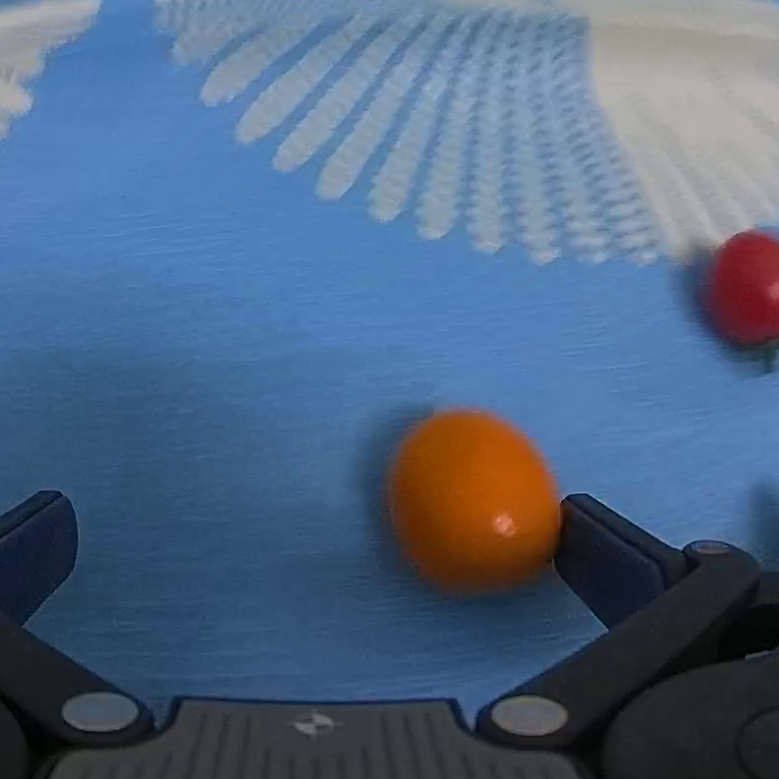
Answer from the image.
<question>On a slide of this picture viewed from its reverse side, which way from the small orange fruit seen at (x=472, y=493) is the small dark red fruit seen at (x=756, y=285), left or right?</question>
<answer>Left</answer>
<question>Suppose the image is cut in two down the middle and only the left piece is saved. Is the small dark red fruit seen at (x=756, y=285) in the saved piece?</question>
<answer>No</answer>
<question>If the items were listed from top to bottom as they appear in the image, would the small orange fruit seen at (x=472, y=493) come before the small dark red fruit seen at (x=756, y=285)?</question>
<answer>No</answer>
